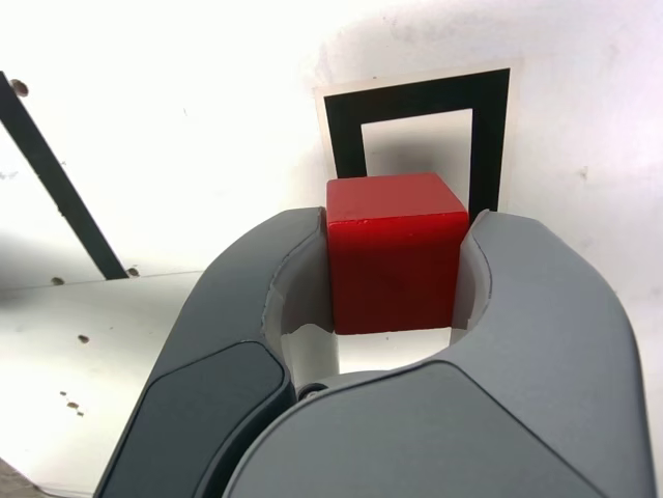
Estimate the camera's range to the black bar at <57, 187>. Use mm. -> Its depth is about 261 millimetres.
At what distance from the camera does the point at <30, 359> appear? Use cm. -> Maybe 37.3 centimetres.
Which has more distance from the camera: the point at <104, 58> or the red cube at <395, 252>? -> The point at <104, 58>, by depth.
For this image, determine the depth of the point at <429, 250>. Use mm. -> I'd estimate 109 millimetres.
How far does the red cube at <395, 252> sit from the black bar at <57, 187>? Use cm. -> About 25.0 centimetres.
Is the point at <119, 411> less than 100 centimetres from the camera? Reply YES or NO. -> YES
